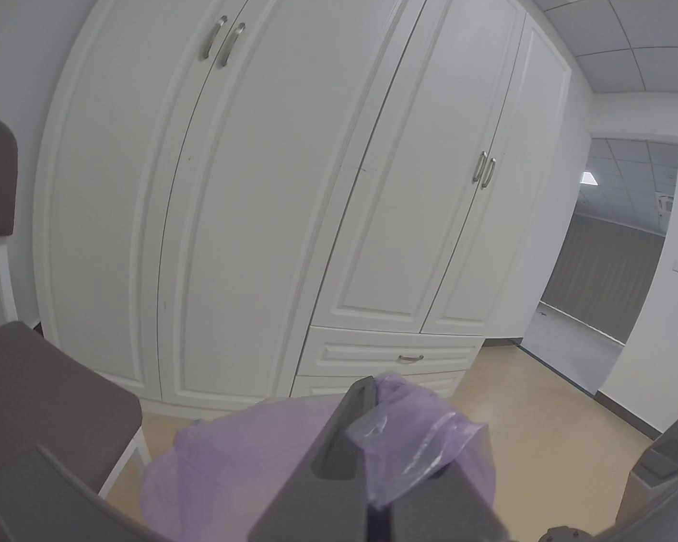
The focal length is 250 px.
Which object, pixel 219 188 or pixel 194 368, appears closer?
pixel 219 188

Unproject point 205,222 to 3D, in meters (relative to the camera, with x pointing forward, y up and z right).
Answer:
(0.524, 0.105, -0.299)

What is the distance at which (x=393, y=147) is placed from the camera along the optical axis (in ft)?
1.89

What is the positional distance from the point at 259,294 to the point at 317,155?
0.36 m

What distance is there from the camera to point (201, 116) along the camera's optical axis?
441 millimetres

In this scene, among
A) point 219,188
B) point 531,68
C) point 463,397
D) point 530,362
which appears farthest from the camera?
point 530,362

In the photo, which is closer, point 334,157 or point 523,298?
point 334,157

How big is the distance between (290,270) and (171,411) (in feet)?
2.08

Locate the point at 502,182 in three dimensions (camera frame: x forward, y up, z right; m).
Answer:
(0.713, 0.306, 0.560)

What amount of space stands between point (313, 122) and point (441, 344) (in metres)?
0.86

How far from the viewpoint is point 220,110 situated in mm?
448

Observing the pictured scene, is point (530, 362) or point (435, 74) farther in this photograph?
point (530, 362)

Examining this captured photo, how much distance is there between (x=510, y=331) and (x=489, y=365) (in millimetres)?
655

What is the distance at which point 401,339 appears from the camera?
2.660ft

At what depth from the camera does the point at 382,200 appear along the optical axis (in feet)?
2.04

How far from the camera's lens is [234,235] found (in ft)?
1.81

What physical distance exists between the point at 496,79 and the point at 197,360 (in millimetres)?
1246

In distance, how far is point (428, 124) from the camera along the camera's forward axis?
57.5 cm

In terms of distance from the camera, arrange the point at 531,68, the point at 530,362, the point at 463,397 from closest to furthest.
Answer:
the point at 531,68 → the point at 463,397 → the point at 530,362

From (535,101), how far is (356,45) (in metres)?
0.73

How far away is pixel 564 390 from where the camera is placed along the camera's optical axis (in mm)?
1397

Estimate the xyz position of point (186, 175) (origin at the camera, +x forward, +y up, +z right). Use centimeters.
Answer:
(47.7, 19.8, -33.3)

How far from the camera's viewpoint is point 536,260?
5.963 feet
